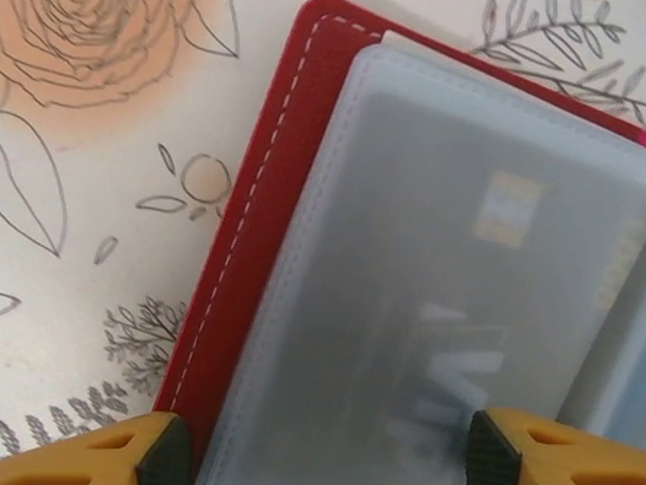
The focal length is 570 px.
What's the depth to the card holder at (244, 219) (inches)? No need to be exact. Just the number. 4
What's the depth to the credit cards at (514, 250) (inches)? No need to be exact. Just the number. 4
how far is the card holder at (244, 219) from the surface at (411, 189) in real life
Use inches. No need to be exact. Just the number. 1
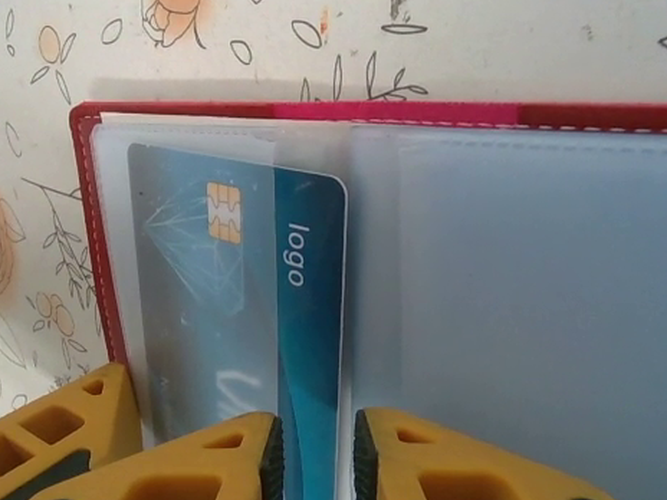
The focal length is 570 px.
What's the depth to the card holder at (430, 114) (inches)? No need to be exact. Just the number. 4
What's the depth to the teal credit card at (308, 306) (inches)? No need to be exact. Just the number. 4
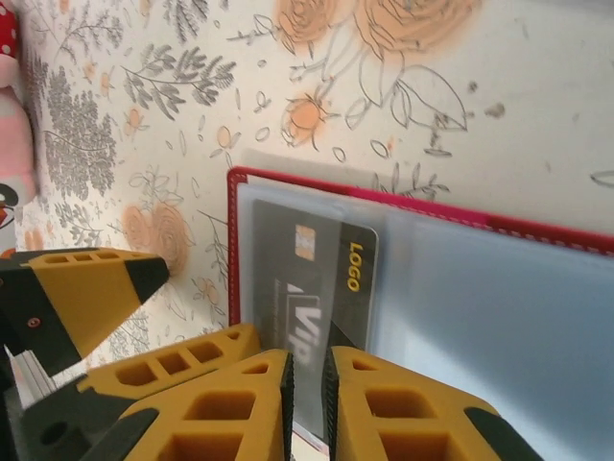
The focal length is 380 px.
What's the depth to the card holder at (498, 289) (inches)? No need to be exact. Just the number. 4
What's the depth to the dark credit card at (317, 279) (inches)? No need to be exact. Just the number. 5
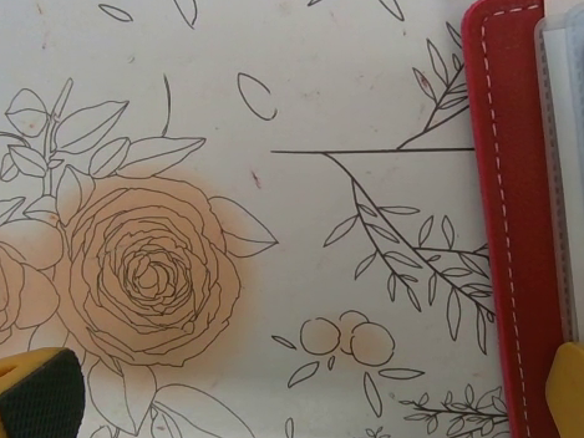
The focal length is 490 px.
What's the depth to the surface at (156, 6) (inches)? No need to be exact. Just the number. 4
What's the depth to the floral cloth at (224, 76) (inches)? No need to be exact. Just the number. 4
